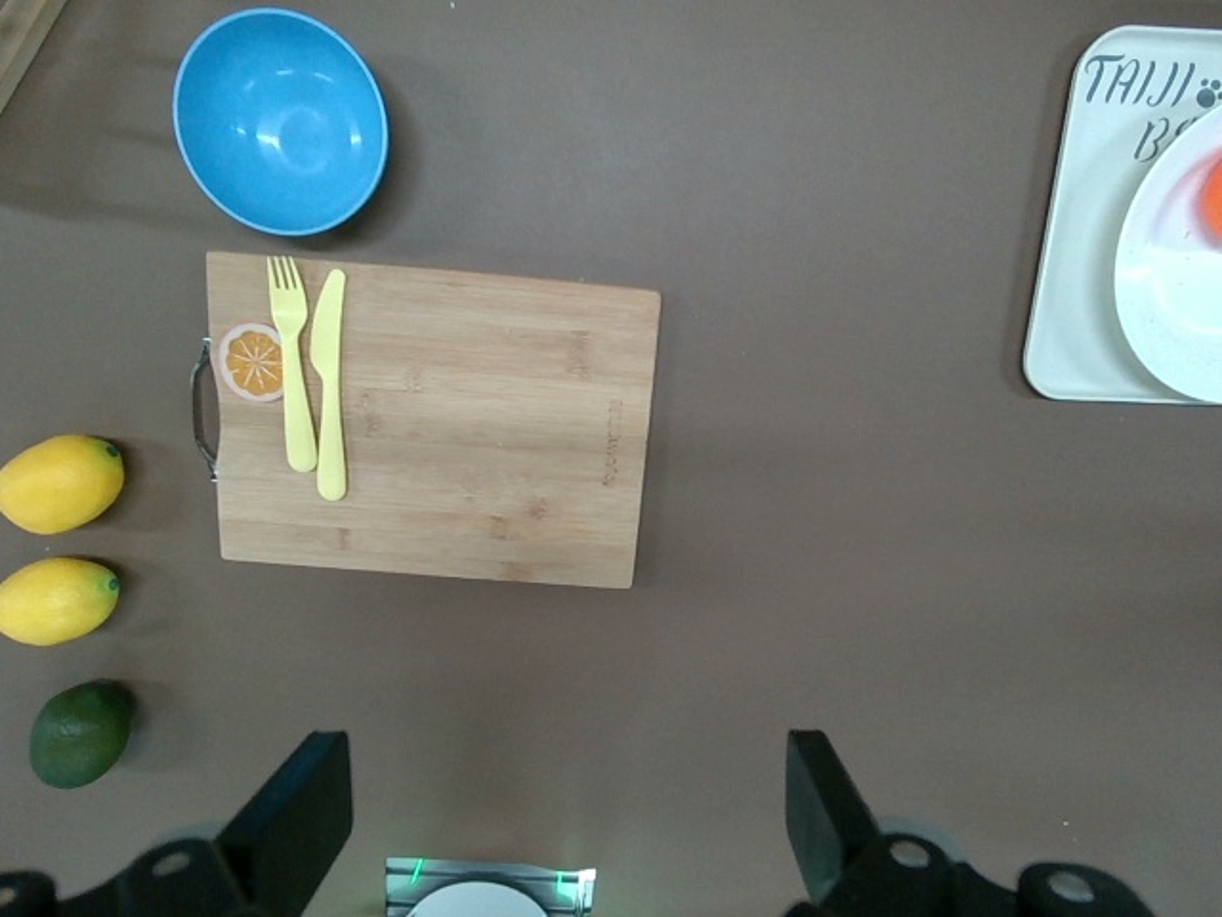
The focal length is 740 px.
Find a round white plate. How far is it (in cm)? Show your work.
Location: (1169, 256)
Endpoints: (1168, 148), (1168, 384)
Span in pixels = 384 - 148 = 236 px
True span ≈ 17.9 cm
Depth = focal length * true span / span in pixels = 740 * 17.9 / 236 = 56.1 cm
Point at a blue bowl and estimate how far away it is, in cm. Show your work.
Location: (281, 132)
Endpoints: (174, 122), (386, 122)
Span in pixels = 386 - 174 = 212 px
True span ≈ 13.4 cm
Depth = focal length * true span / span in pixels = 740 * 13.4 / 212 = 46.8 cm
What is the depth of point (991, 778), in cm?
68.2
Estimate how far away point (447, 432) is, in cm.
57.1
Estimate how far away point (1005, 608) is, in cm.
63.9
